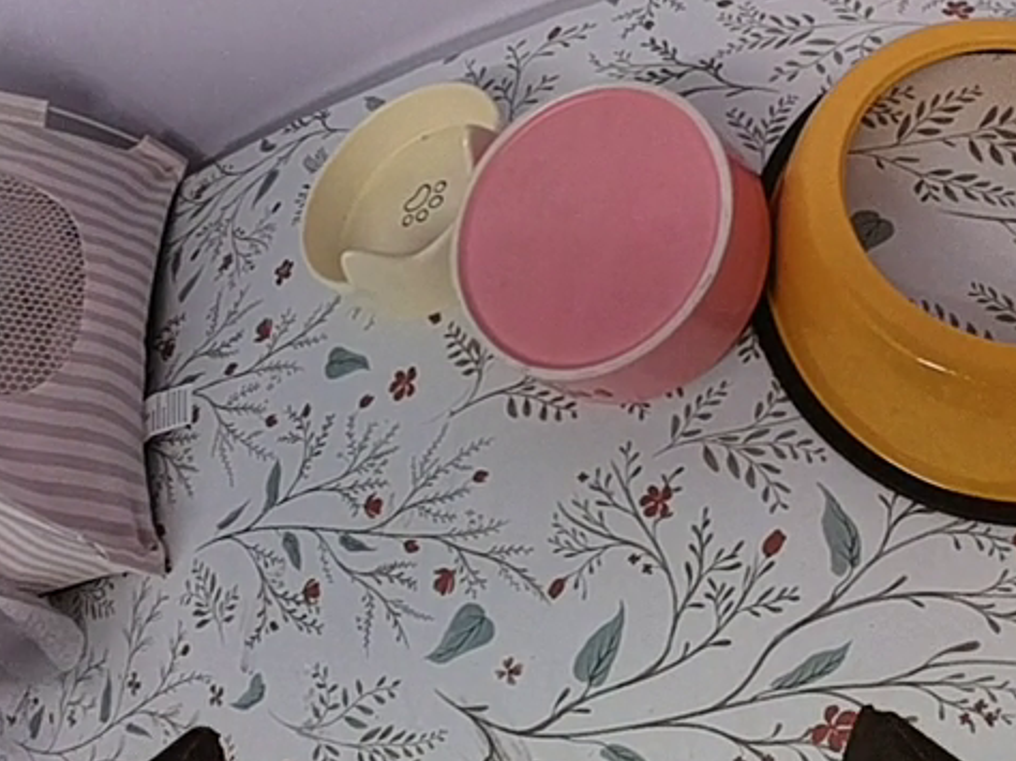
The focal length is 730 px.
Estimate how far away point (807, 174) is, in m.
0.24
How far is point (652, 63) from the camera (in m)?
0.35
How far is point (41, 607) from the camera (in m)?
0.39
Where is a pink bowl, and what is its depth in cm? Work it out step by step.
Position in the image: (611, 243)
Opposite edges: (503, 354), (718, 139)
Span in the image = √((718 - 503)² + (354 - 139)²) = 304 px
Physical span ≈ 11.2 cm
Distance from the camera = focal length × physical span / span in the image = 730 × 11.2 / 304 = 26.9 cm
